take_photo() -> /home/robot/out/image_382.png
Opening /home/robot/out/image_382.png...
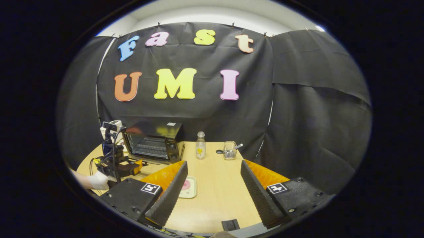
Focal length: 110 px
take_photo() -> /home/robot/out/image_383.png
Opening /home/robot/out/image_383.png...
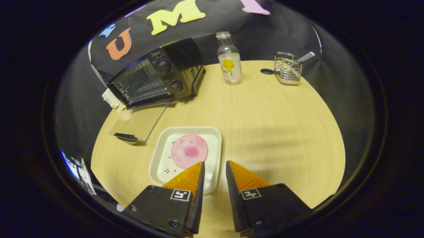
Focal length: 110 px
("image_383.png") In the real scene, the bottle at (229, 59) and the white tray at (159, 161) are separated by 33.0 cm, point to point.
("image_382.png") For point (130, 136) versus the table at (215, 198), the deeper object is point (130, 136).
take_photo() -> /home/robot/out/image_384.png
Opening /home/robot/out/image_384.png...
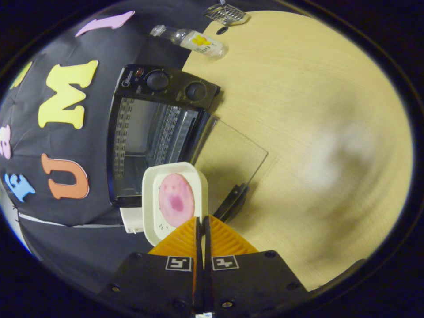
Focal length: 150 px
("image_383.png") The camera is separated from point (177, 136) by 23.2 cm.
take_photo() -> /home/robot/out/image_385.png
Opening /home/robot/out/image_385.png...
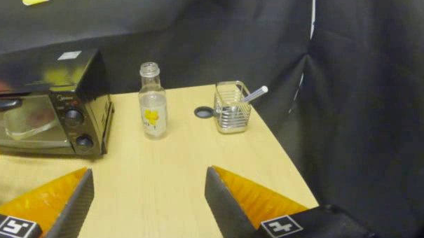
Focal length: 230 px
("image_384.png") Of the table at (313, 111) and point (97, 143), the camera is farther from point (97, 143).
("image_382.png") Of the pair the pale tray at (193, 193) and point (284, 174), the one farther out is point (284, 174).
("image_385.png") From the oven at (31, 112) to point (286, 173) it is 53.1 cm.
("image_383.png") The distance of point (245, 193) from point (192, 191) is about 4.5 cm.
